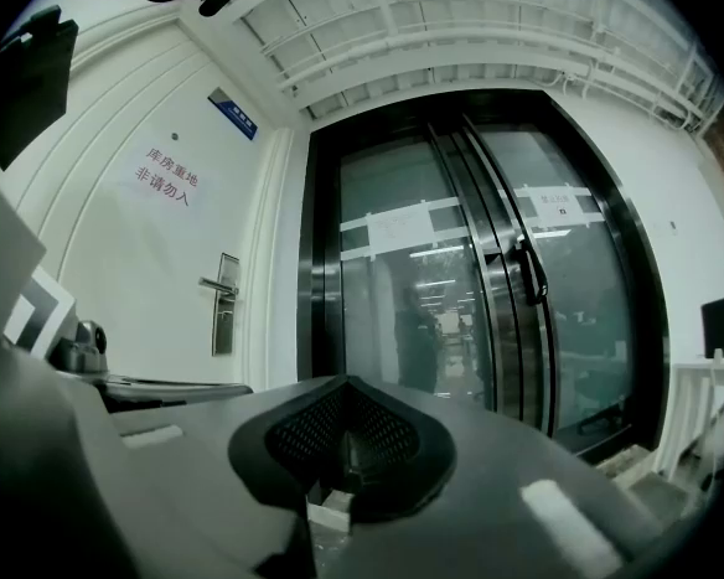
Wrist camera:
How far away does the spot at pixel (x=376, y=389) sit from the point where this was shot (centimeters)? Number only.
9.2

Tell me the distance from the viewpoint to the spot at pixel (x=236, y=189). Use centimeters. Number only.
58.6

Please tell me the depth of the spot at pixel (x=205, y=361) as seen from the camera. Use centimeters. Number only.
43.1

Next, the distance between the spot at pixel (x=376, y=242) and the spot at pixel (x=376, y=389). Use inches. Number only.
35.1

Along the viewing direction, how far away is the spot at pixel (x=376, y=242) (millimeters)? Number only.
932

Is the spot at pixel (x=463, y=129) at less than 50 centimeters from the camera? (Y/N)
N

